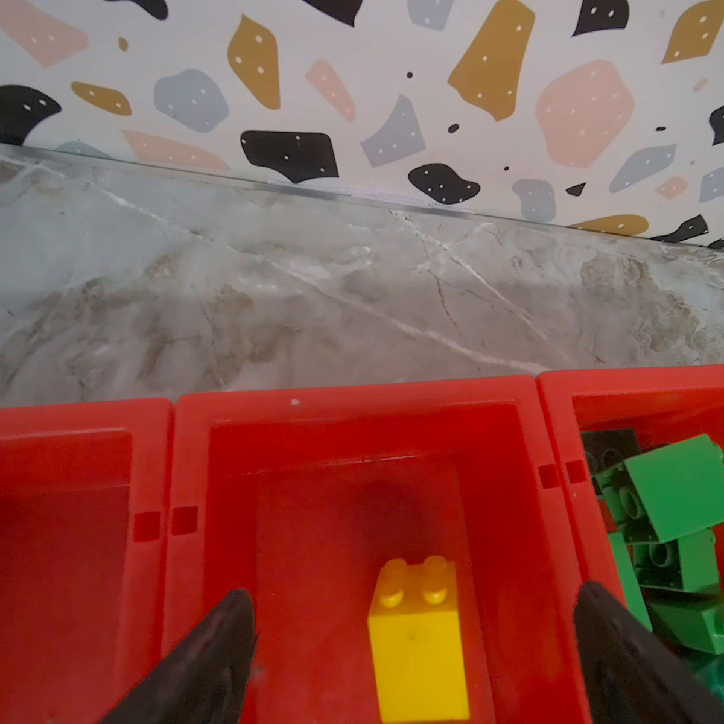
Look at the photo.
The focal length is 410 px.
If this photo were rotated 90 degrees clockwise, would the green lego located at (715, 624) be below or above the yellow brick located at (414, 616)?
below
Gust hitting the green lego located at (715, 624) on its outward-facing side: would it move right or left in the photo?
left
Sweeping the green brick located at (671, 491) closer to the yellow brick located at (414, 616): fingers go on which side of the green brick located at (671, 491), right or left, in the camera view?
right
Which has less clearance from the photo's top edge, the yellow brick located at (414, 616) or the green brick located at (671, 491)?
the green brick
